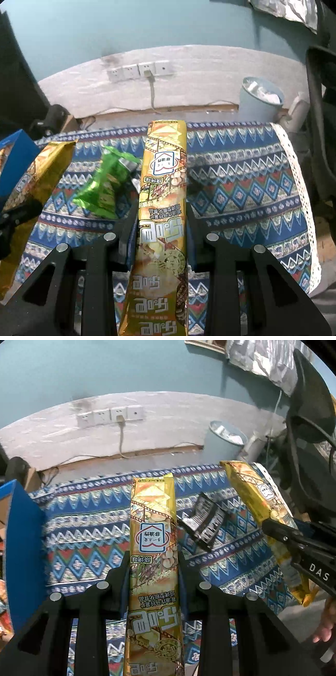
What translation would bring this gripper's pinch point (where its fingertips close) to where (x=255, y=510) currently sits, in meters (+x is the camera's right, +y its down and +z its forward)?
(0.122, -0.038, 0.047)

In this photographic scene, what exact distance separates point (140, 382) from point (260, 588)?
33.66 inches

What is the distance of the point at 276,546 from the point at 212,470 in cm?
27.5

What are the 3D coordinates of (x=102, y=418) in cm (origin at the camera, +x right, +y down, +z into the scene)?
(-31.4, -45.2, 65.2)

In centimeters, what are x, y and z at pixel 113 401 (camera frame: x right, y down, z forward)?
(-24.3, -51.2, 59.6)

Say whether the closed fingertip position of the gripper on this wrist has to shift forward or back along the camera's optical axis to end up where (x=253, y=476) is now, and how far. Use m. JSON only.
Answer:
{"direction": "forward", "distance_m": 0.062}

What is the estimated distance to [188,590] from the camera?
76mm

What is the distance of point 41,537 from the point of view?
0.230 m

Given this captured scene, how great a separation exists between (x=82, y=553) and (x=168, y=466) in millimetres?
770

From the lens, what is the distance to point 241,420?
0.902m

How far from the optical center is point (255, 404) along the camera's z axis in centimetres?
78.6

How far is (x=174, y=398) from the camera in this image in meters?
0.675

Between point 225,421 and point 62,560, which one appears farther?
point 225,421

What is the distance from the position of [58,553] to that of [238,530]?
0.365 metres

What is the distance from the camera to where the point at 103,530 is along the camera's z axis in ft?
0.882

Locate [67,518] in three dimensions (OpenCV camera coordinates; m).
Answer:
(-0.188, 0.018, 0.255)

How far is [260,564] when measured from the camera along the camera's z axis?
0.292 meters

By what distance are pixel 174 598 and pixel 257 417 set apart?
126.4 cm

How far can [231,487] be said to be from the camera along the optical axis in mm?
393

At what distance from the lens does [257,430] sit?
1.008 metres

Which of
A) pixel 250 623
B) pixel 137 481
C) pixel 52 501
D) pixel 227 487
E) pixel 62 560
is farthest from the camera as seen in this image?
pixel 227 487

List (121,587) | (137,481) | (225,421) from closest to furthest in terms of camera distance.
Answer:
(121,587) < (137,481) < (225,421)

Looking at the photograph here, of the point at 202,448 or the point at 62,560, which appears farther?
the point at 202,448

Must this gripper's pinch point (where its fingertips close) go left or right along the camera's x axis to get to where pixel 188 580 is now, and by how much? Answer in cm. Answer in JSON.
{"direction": "right", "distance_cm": 2.6}

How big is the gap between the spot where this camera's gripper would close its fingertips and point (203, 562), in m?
0.185

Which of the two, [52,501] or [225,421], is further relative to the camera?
[225,421]

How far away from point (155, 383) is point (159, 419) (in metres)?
0.218
